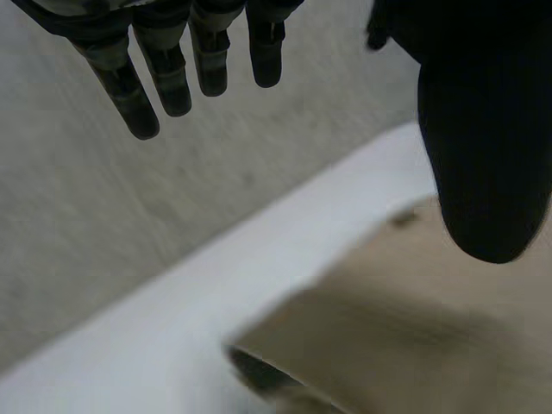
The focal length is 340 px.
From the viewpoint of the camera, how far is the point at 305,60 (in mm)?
743

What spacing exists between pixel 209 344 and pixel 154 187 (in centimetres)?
35.0

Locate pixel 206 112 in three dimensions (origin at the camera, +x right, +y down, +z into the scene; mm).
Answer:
(-132, -182, 633)

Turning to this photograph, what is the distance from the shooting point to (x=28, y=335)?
1.648 feet

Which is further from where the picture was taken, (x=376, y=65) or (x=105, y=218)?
(x=376, y=65)

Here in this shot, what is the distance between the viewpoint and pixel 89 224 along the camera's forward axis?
54.0 cm

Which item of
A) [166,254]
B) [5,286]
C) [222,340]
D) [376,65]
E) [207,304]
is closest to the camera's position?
[222,340]

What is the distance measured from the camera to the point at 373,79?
2.775ft

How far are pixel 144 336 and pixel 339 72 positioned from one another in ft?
2.25

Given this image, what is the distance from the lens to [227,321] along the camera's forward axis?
1.129 ft

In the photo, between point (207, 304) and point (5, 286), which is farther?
point (5, 286)

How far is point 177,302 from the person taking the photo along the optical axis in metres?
0.45

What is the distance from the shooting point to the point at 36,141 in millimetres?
501

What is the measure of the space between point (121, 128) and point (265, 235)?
0.30 meters

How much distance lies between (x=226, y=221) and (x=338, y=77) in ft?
1.42

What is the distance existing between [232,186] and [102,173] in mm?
229

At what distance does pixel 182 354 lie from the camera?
0.33m

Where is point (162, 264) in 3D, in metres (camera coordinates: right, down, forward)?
(-0.203, 0.097, 0.600)

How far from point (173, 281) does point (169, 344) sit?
0.19 metres

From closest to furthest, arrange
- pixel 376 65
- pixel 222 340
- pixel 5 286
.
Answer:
pixel 222 340 → pixel 5 286 → pixel 376 65

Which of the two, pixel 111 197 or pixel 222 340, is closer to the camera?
pixel 222 340

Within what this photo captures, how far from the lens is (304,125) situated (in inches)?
29.39

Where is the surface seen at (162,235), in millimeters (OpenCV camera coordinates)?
(-202, 46, 599)
